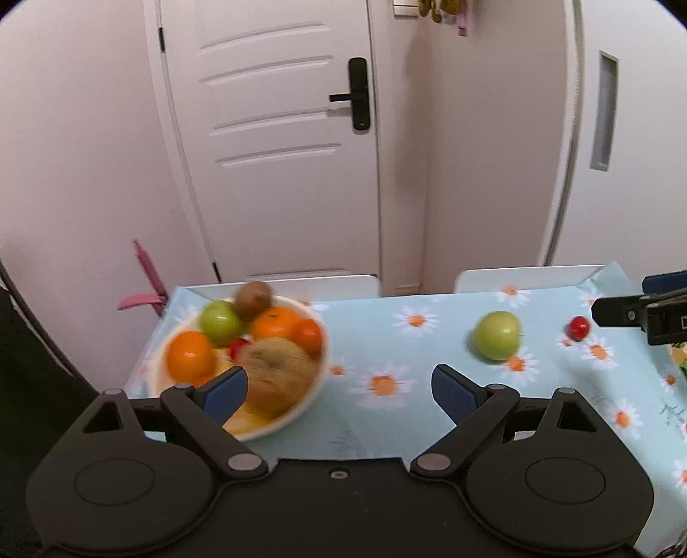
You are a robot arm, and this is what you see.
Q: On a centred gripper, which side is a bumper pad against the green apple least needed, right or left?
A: right
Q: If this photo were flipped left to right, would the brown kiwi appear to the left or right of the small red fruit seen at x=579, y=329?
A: right
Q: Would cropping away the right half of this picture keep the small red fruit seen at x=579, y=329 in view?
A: no
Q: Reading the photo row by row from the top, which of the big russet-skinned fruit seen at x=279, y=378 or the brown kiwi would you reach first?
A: the brown kiwi
